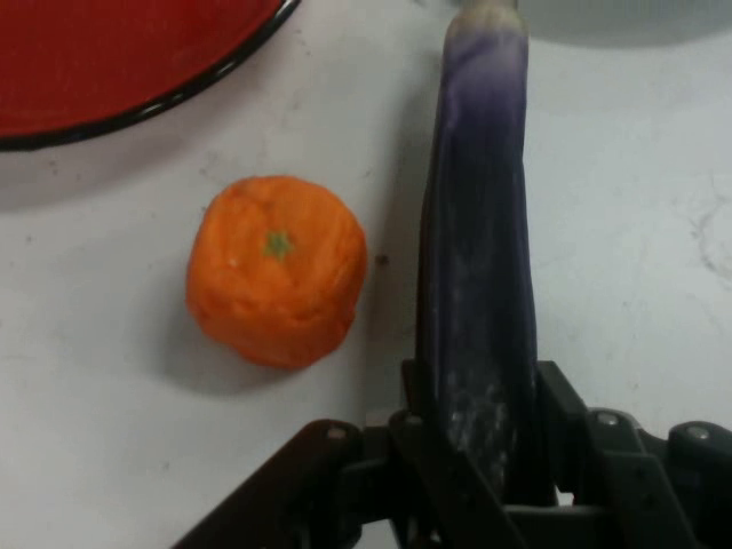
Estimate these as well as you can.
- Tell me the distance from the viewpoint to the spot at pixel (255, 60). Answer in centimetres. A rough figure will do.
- Roughly 28 cm.
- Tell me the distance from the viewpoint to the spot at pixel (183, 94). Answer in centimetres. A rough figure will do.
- Roughly 24 cm.
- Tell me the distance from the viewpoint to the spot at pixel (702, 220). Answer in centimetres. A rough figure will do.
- Roughly 26 cm.
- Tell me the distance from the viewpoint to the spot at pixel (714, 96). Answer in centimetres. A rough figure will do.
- Roughly 27 cm.
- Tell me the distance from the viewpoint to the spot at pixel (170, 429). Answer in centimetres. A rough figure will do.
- Roughly 24 cm.
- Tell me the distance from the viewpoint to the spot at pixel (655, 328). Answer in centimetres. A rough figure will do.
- Roughly 25 cm.
